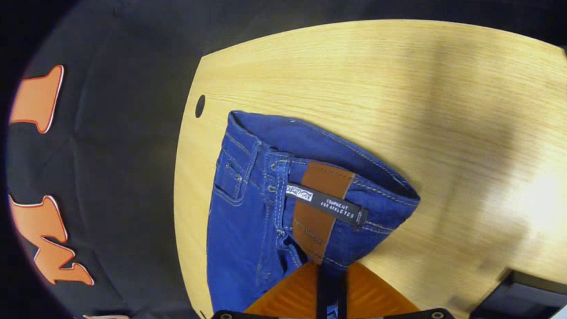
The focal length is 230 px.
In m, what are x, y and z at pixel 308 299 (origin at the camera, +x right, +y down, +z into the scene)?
(0.008, 0.075, 0.083)

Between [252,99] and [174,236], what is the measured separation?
0.571m

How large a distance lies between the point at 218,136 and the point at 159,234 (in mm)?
451

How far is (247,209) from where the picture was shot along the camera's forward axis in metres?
0.258

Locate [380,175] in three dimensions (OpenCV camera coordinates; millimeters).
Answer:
(69, 13, 144)

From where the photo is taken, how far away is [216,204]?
0.328 m

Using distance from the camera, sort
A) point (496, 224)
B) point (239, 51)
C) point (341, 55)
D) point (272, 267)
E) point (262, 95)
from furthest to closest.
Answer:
point (239, 51)
point (262, 95)
point (272, 267)
point (341, 55)
point (496, 224)

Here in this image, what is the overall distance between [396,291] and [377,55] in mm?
192

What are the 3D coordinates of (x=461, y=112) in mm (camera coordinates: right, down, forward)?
(116, -38, 107)

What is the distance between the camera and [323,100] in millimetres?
190

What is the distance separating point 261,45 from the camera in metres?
0.274

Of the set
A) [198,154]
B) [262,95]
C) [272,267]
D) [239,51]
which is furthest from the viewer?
[198,154]

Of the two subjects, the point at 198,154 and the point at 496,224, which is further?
the point at 198,154

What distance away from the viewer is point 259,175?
0.788 ft

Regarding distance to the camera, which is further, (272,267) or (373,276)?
(272,267)

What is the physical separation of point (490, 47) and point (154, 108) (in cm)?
59.4

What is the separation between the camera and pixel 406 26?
0.436 ft

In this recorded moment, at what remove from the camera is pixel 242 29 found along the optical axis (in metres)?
0.483

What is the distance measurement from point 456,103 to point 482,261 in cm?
12.9

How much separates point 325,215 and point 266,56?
0.774 feet

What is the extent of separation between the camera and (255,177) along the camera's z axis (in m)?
0.247

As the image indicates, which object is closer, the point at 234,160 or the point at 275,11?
the point at 234,160

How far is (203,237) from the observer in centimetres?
40.2
